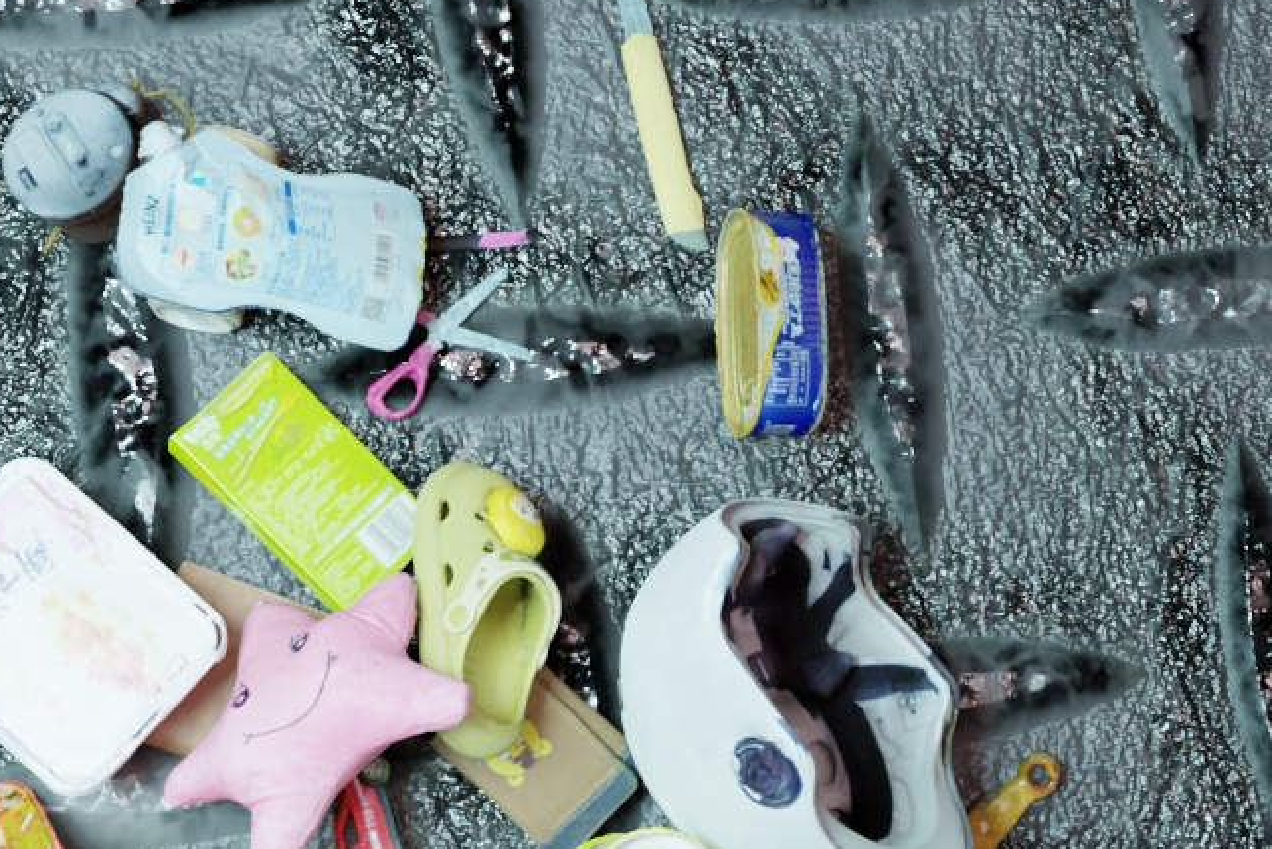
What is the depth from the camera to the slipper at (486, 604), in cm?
108.6
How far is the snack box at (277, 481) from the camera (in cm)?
112.3
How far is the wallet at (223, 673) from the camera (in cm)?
111.0
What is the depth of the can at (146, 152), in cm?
111.8
